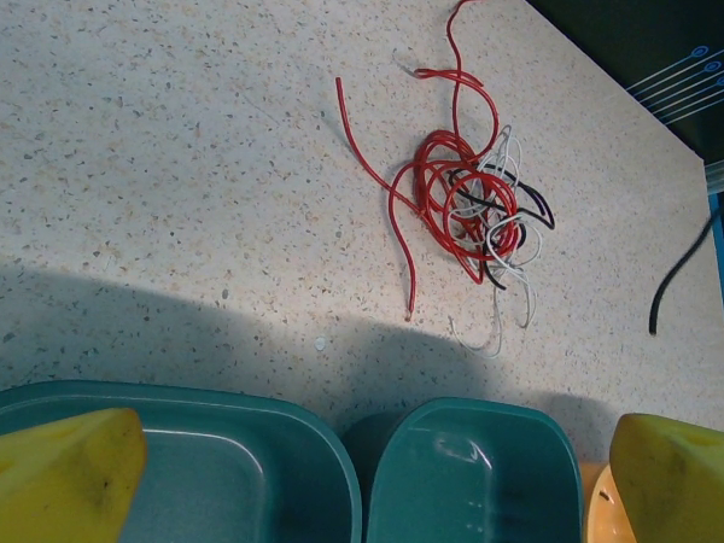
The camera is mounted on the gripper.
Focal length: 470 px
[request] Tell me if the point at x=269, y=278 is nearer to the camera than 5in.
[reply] no
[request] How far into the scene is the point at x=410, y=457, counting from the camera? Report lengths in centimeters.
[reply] Somewhere near 29.8cm.
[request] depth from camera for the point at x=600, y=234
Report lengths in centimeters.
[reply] Around 49.9cm.
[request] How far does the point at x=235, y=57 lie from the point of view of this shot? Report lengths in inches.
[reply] Its depth is about 11.3in.
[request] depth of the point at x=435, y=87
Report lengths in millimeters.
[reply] Maybe 390mm.
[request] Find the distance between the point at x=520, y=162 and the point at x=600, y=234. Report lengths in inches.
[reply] I'd say 5.5in.
